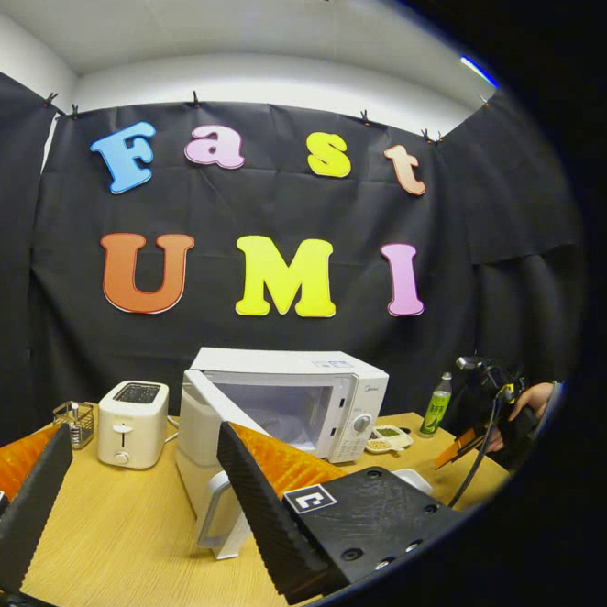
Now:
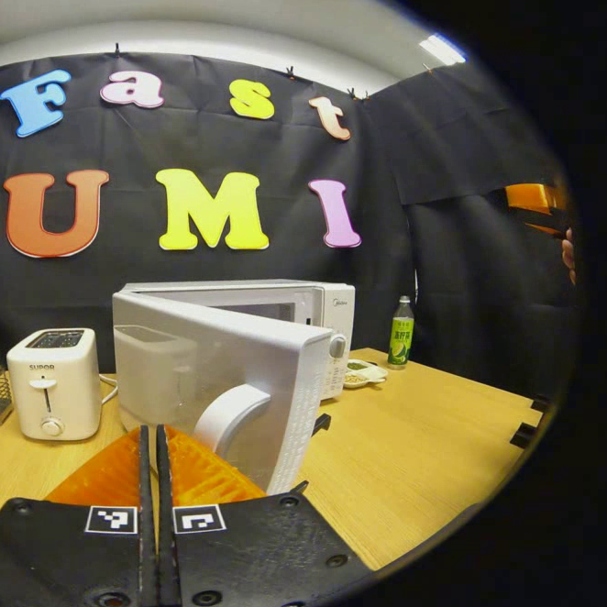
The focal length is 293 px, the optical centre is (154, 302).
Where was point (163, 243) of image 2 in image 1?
[239, 308]
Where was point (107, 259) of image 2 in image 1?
[190, 319]
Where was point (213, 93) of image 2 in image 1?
[291, 149]
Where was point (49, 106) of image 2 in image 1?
[139, 163]
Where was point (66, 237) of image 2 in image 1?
[155, 296]
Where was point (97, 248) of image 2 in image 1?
[181, 309]
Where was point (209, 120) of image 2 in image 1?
[287, 181]
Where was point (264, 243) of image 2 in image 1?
[331, 311]
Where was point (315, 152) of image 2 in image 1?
[390, 212]
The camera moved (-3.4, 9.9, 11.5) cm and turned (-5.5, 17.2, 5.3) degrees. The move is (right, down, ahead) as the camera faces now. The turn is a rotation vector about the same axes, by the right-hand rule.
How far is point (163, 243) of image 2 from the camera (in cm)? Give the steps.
In image 1: (239, 308)
Lens distortion: too large to triangulate
Depth by eye ~ 78.1 cm
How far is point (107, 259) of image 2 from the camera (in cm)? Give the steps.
In image 1: (190, 319)
Lens distortion: too large to triangulate
Depth by eye ~ 75.2 cm
